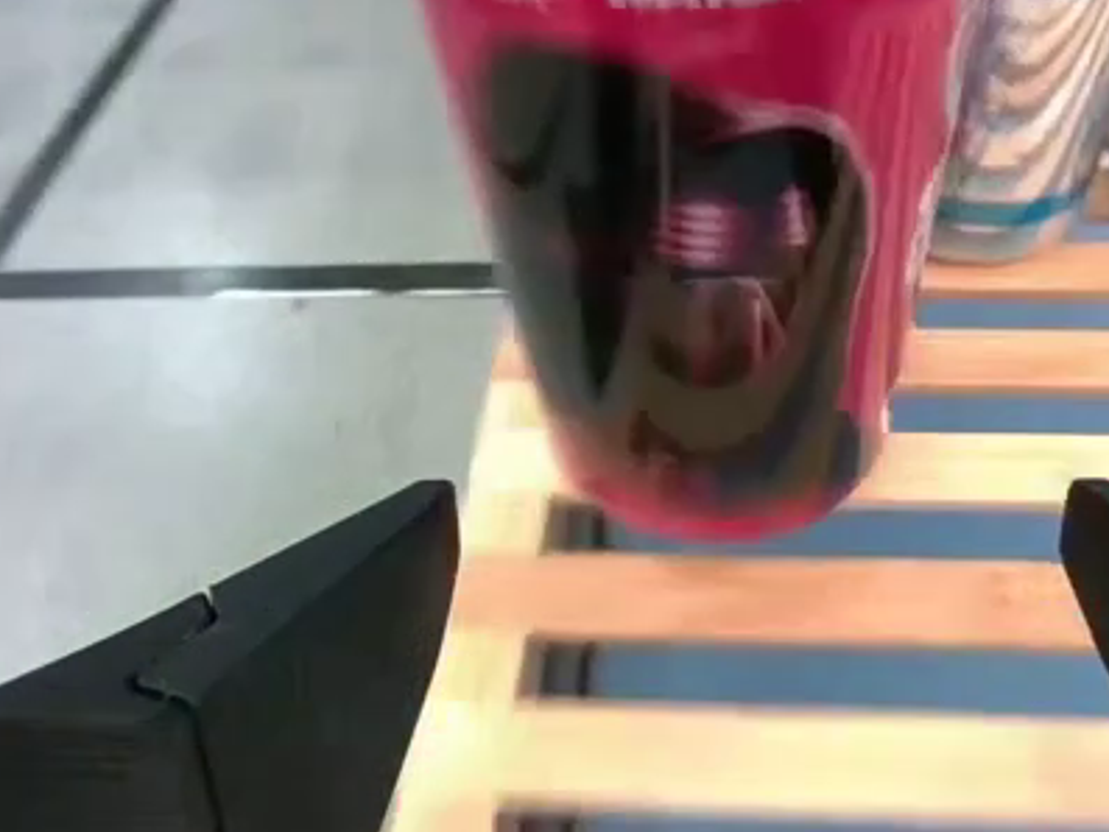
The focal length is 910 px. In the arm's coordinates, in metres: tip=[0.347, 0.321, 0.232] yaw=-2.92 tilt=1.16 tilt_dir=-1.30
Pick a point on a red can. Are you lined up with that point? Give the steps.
Red can: pixel (685, 185)
Going straight down, the gripper lands at: (782, 754)
Offset right in the picture: about -0.006 m
Offset up in the picture: about 0.025 m
Picture right, in the arm's axes = (cos(yaw), sin(yaw)) = (cos(-2.92), sin(-2.92)) = (-0.976, -0.220)
Picture up, in the arm's axes = (-sin(yaw), cos(yaw)) = (0.220, -0.976)
Move = offset right * picture right + offset up * picture up = -0.006 * (-0.976, -0.220) + 0.025 * (0.220, -0.976) = (0.011, -0.023) m
Goal = tip + move = (0.347, 0.321) + (0.011, -0.023) = (0.358, 0.298) m
Length of the move = sqrt(0.011^2 + (-0.023)^2) = 0.025 m
Lined up (within 0.02 m)? 0.025 >= 0.02, so no
